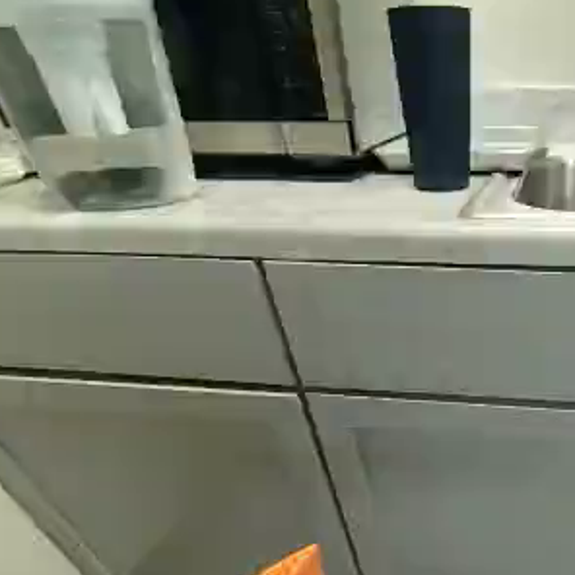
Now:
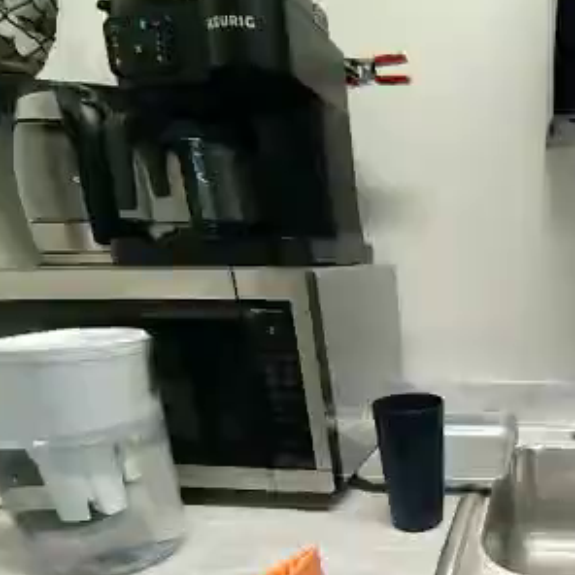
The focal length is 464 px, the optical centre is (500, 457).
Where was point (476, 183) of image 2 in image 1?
out of view
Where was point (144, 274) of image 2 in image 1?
out of view
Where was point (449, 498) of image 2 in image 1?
[475, 178]
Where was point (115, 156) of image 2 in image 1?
out of view
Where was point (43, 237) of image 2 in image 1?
out of view
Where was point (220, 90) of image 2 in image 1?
out of view
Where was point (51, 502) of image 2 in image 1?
[51, 112]
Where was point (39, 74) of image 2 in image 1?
out of view
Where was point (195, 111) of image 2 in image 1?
out of view
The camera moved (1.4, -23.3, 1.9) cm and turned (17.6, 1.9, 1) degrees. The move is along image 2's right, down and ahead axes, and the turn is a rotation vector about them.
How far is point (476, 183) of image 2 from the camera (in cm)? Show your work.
In image 1: out of view, so can't triangulate
Depth ≈ 85.6 cm
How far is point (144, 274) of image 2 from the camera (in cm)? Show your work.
In image 1: out of view, so can't triangulate
Depth ≈ 54.6 cm
